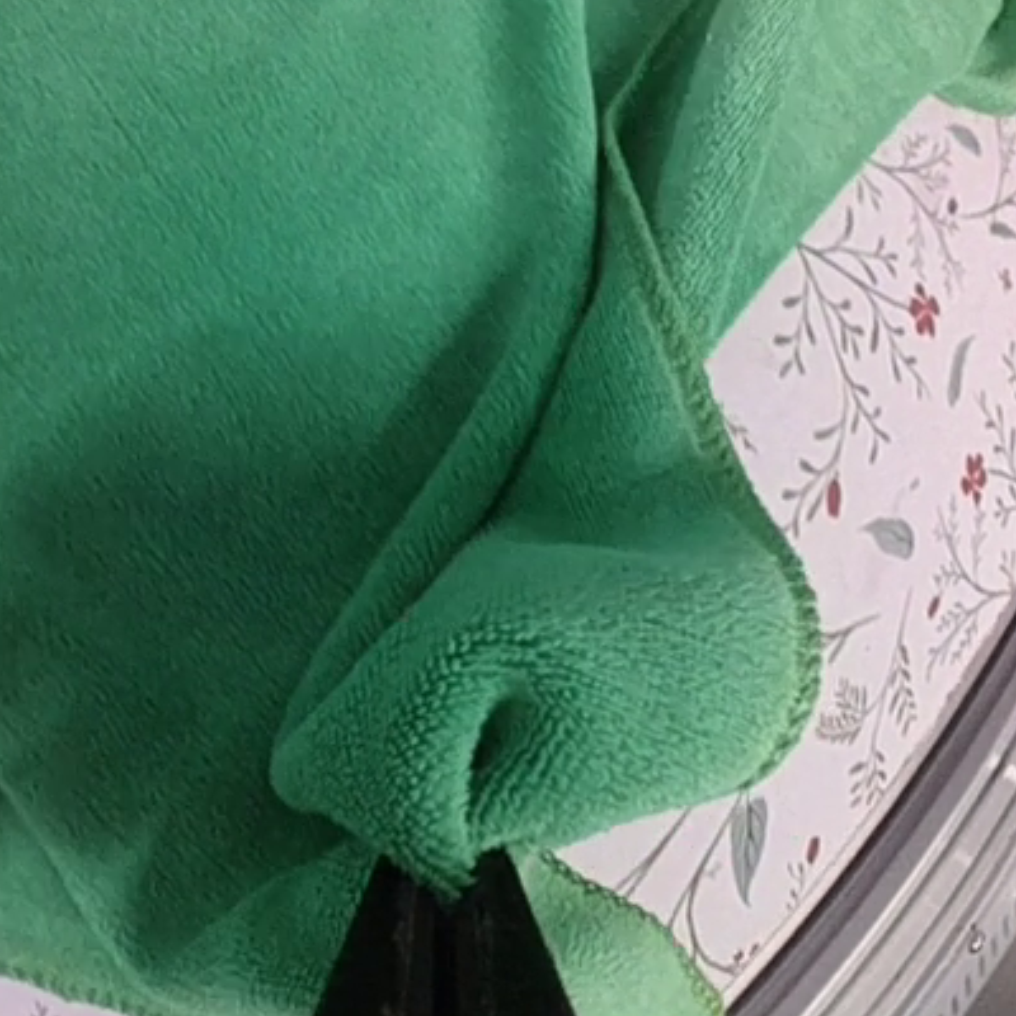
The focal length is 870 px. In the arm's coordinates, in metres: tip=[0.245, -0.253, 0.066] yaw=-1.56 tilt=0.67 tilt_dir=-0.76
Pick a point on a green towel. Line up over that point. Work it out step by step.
Green towel: pixel (191, 275)
Spot straight below the gripper: (294, 755)
Offset right in the image ≈ -0.015 m
Offset up in the image ≈ 0.082 m
Image right, in the arm's axes = (cos(yaw), sin(yaw)) = (cos(-1.56), sin(-1.56)) = (0.011, -1.000)
Image up, in the arm's axes = (-sin(yaw), cos(yaw)) = (1.000, 0.011)
Move = offset right * image right + offset up * image up = -0.015 * (0.011, -1.000) + 0.082 * (1.000, 0.011) = (0.082, 0.016) m
New position = tip + move = (0.245, -0.253) + (0.082, 0.016) = (0.327, -0.237) m
Distance to move = sqrt(0.082^2 + 0.016^2) = 0.084 m
Lined up before moving (within 0.02 m)? 0.084 >= 0.02, so no
